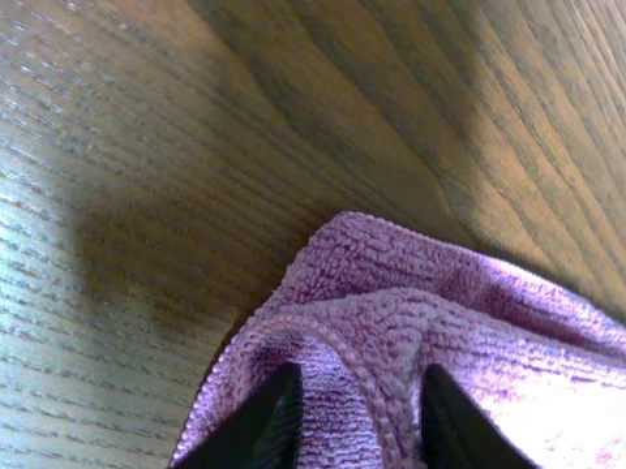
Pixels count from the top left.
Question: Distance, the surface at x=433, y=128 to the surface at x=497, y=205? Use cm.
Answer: Somewhere around 4.2 centimetres.

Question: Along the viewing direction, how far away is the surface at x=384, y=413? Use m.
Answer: 0.078 metres.

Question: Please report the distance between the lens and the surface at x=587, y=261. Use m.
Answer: 0.181 metres from the camera.

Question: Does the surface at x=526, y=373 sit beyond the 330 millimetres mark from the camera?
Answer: no

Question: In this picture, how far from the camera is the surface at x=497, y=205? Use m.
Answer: 0.146 metres, roughly.

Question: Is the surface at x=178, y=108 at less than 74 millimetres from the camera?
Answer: no

